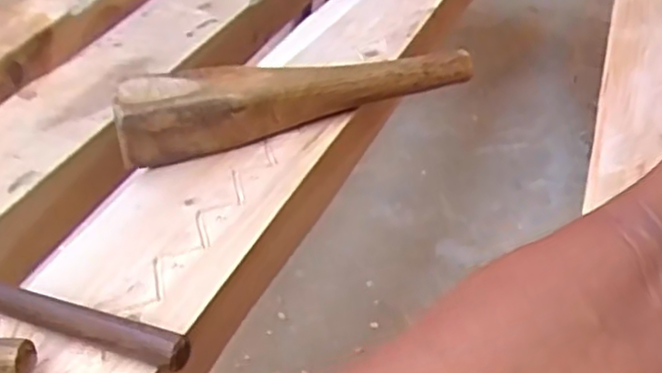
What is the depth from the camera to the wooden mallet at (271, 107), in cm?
50.3
